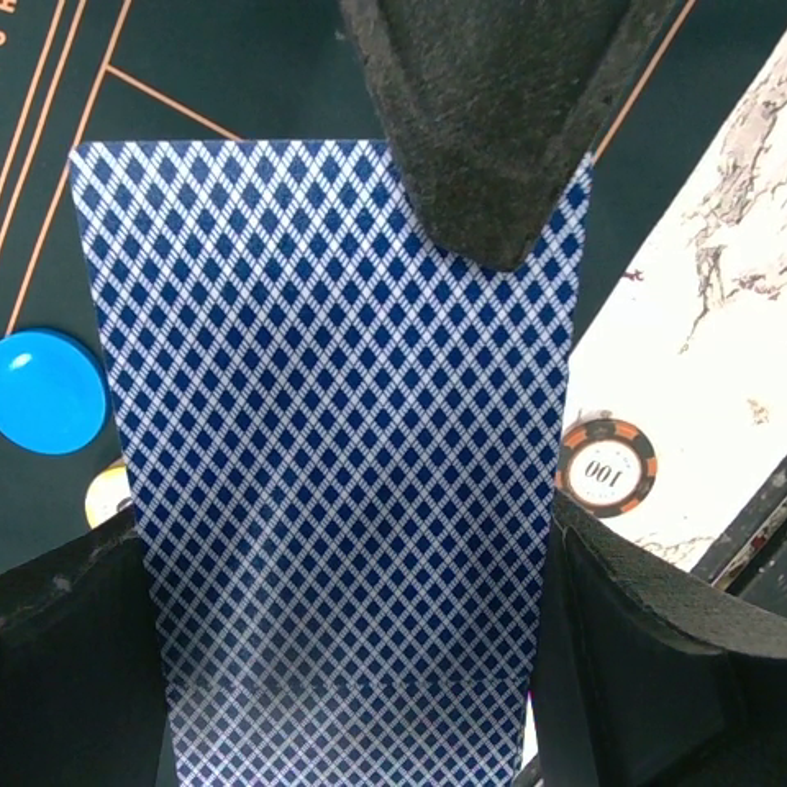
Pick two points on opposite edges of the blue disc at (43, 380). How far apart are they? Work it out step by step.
Actual size ≈ 5.1 cm
Edges: (43, 328), (43, 454)
Size in pixels = 454 − 328 = 126 px
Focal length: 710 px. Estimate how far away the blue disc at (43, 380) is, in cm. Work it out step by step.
Distance from the camera = focal length × actual size ÷ size in pixels = 710 × 5.1 ÷ 126 = 28.7 cm
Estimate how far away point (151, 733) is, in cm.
11.0
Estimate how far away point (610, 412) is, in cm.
27.1
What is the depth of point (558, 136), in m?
0.073
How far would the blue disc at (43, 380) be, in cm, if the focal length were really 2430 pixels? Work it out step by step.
Distance from the camera = focal length × actual size ÷ size in pixels = 2430 × 5.1 ÷ 126 = 98.4 cm
